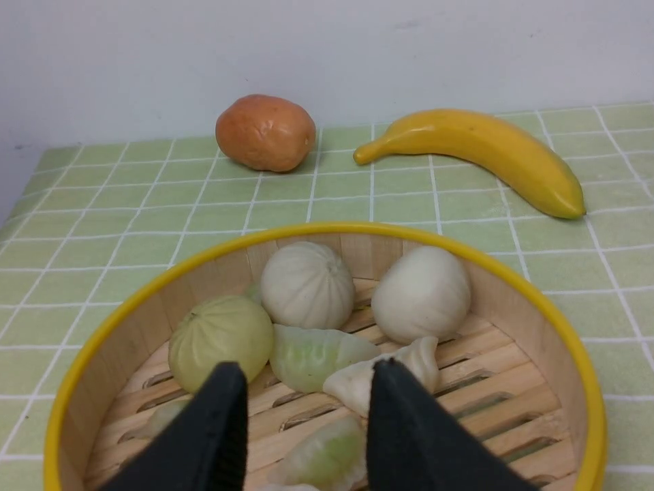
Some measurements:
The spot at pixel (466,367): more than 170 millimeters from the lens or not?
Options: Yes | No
Yes
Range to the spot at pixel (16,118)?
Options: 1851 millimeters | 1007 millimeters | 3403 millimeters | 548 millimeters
548 millimeters
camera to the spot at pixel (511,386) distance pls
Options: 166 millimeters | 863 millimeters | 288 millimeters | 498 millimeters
288 millimeters
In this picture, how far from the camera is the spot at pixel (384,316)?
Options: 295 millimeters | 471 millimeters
295 millimeters
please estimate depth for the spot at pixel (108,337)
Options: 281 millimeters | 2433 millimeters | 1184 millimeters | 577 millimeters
281 millimeters
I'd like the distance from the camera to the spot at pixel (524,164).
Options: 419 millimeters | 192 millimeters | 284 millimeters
419 millimeters
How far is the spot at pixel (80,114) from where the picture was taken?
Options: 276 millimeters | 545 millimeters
545 millimeters
